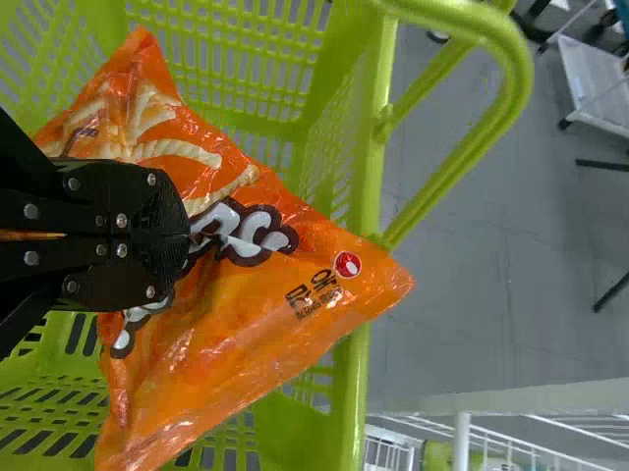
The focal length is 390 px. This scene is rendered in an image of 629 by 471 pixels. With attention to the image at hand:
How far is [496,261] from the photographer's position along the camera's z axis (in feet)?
4.174

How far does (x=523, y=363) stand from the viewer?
1.163 m

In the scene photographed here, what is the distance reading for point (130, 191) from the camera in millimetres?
125

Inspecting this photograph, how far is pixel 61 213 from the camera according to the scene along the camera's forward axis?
0.099m

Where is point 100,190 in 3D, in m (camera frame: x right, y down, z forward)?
(-0.064, -0.013, 0.113)

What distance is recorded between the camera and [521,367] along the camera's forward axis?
115.6 cm

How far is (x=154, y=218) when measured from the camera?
0.140 metres

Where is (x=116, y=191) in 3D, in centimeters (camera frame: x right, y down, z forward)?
(-6.3, -1.3, 11.9)

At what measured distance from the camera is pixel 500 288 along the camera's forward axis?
1.238m

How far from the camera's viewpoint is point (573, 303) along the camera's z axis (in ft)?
4.254

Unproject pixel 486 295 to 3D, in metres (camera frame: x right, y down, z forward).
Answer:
(0.528, 0.198, 1.213)

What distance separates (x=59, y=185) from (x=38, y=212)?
12 mm

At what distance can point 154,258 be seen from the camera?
14.0cm
